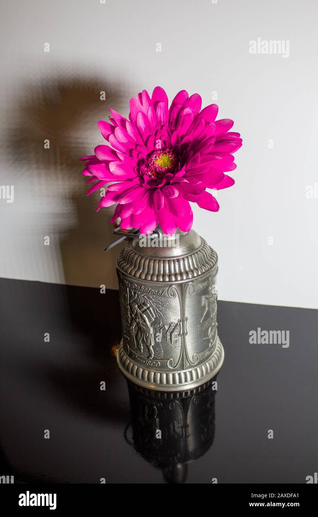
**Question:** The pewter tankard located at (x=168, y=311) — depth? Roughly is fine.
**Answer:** 49 cm

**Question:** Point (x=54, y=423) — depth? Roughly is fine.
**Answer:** 49 cm

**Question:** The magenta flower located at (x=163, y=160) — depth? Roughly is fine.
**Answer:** 47 cm

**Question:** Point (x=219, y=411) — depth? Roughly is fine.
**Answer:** 50 cm

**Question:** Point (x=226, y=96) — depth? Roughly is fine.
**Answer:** 53 cm

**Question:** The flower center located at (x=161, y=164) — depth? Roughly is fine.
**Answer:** 47 cm

